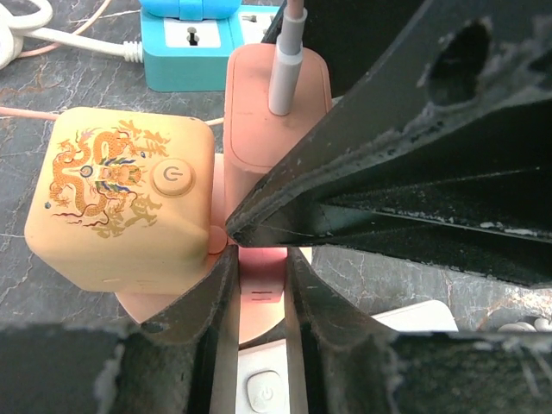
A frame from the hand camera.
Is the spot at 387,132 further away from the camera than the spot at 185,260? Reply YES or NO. NO.
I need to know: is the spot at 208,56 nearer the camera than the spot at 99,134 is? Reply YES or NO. NO.
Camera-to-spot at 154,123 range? ~13.0 centimetres.
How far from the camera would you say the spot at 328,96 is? ~9.7 centimetres.
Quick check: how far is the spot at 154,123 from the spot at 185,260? ~5.0 centimetres.
